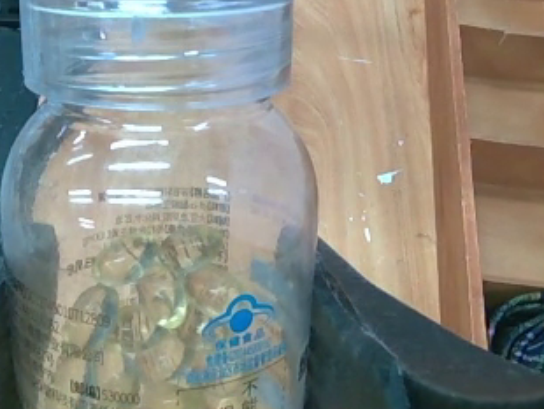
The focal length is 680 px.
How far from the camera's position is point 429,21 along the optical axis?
0.49 m

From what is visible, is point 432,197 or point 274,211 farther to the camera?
point 432,197

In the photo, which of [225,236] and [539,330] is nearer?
[225,236]

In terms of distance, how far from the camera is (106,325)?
3.56 inches

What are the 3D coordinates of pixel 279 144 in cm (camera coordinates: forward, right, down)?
(9.5, 0.1, -0.8)

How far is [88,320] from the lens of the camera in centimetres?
9.0

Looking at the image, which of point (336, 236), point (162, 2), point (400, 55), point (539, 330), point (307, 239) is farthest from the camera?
point (400, 55)

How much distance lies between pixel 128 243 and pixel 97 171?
1.0 centimetres

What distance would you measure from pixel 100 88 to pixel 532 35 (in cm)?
40.4

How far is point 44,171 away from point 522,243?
14.51 inches

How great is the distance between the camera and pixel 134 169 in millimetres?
85

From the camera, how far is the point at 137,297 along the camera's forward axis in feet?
0.29

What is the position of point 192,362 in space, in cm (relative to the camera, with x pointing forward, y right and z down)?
(9.3, -1.1, 2.1)

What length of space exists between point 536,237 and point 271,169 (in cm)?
35.7

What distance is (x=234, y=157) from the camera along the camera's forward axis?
3.48 inches

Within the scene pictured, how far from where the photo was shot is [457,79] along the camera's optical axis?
1.344ft

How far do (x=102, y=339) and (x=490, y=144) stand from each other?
1.115 ft

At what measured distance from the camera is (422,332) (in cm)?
9.3

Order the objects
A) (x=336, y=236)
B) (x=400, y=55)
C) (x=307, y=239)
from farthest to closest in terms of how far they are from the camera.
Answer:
1. (x=400, y=55)
2. (x=336, y=236)
3. (x=307, y=239)

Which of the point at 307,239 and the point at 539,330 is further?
the point at 539,330

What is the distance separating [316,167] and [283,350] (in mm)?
331

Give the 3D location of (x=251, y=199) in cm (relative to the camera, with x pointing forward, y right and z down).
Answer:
(9.1, -0.3, -0.1)

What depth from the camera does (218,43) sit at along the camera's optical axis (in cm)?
8.2
